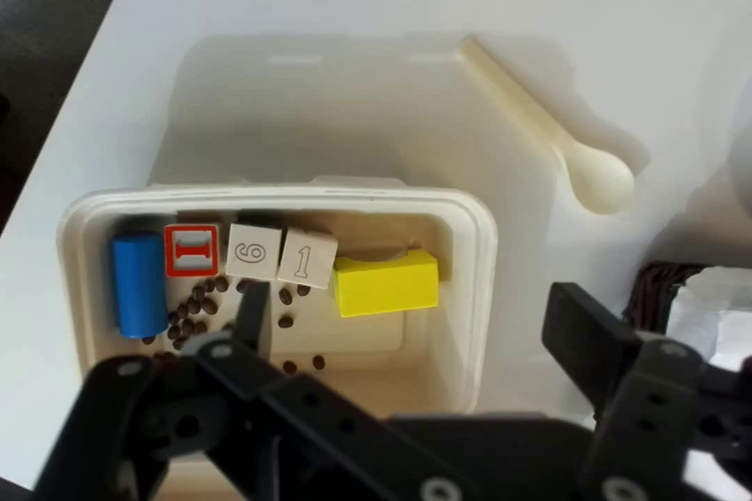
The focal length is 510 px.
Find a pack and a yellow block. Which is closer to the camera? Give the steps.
Pack: pixel (704, 308), depth ≈ 26.7 cm
Yellow block: pixel (386, 287), depth ≈ 30.2 cm
Depths: 26.7 < 30.2
Closer to the camera: pack
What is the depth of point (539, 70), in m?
0.310
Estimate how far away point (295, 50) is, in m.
0.302
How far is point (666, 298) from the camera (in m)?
0.307
